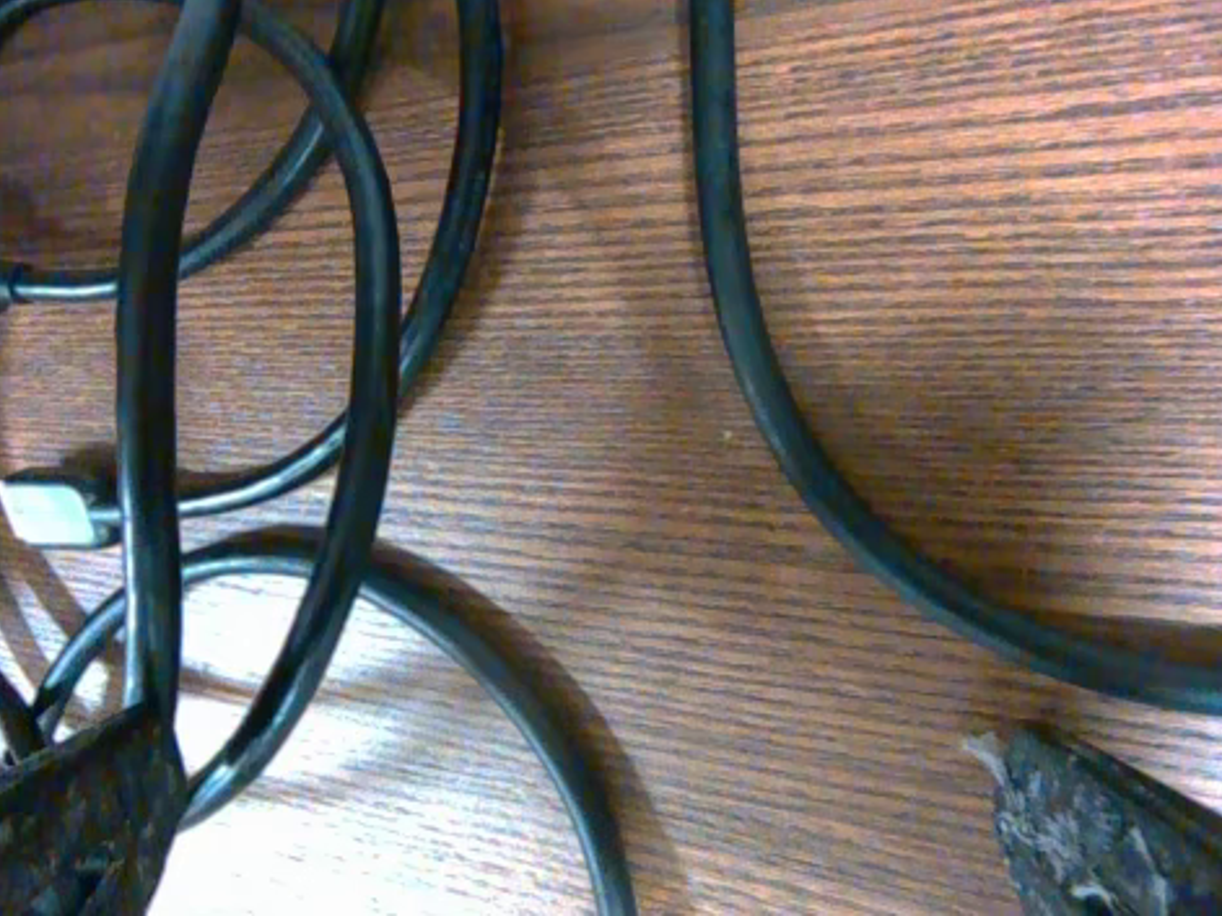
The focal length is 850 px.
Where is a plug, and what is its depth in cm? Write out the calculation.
Pixel: (47, 502)
Edge pixels: (57, 473), (57, 546)
Span in the image = 546 − 473 = 73 px
Real span ≈ 1.4 cm
Distance from the camera = focal length × real span ÷ span in the image = 850 × 1.4 ÷ 73 = 16.3 cm
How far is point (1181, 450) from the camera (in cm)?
9.2
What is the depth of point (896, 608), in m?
0.105
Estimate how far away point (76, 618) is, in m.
0.166
